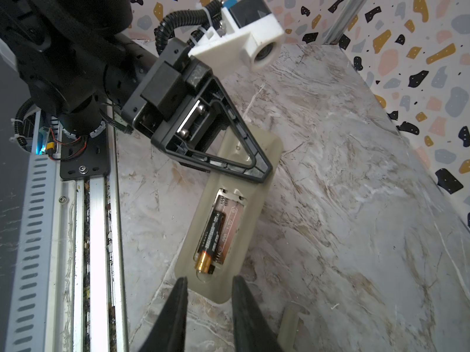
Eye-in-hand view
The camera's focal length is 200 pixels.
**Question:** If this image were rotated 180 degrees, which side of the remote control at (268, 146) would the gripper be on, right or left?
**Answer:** Right.

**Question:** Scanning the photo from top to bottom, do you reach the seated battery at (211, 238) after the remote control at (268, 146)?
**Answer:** Yes.

